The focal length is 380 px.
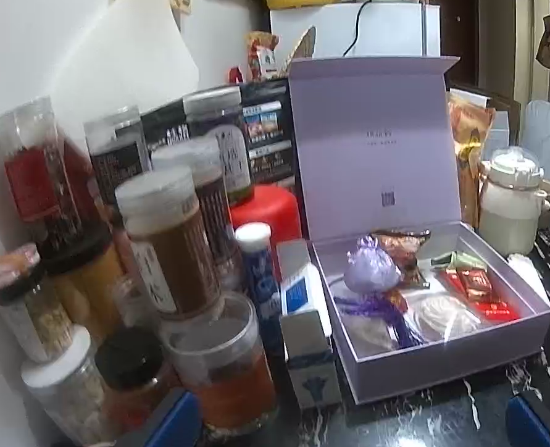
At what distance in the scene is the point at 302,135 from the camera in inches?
19.15

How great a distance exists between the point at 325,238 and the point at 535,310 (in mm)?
277

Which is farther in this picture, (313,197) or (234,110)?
(313,197)

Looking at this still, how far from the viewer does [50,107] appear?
0.293m

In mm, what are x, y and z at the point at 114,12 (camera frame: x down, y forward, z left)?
(-284, 416, 224)

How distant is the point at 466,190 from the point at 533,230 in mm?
119

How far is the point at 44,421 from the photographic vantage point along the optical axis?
28.3 cm

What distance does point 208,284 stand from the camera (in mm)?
286

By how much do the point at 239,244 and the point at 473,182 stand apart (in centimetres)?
35.5

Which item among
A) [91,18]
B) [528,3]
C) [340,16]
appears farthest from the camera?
[528,3]

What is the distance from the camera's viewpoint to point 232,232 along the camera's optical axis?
1.119 ft

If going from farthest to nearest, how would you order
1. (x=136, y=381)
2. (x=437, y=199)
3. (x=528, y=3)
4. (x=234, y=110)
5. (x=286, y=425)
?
(x=528, y=3)
(x=437, y=199)
(x=234, y=110)
(x=286, y=425)
(x=136, y=381)

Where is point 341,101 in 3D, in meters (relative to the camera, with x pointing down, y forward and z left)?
(-0.164, 0.483, -0.082)

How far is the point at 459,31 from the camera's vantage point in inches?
127.20

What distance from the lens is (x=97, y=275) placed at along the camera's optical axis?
326mm

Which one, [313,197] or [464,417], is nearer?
[464,417]

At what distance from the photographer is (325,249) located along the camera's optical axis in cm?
49.8

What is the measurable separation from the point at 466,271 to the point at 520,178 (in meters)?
0.153

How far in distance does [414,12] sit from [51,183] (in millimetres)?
1072

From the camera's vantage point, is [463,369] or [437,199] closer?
[463,369]

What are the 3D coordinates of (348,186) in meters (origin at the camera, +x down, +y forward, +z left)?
(-0.049, 0.491, -0.095)

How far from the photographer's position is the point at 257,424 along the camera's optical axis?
0.312 metres

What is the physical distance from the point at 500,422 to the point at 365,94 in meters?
0.426
